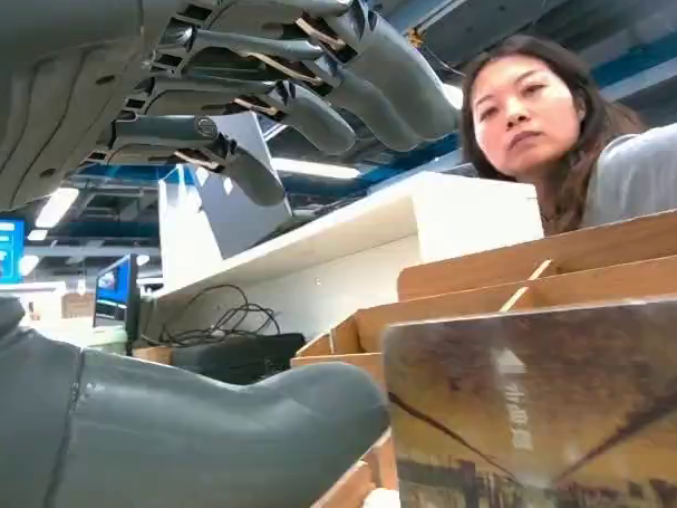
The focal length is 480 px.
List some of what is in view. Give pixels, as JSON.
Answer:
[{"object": "card", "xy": [569, 427]}]

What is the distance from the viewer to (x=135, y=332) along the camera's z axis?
42.66 inches

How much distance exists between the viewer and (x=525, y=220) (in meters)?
0.54

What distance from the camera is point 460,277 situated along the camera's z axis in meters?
0.24

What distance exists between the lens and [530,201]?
0.55m

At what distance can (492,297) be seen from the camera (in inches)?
7.82

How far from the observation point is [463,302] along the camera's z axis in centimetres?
20.8
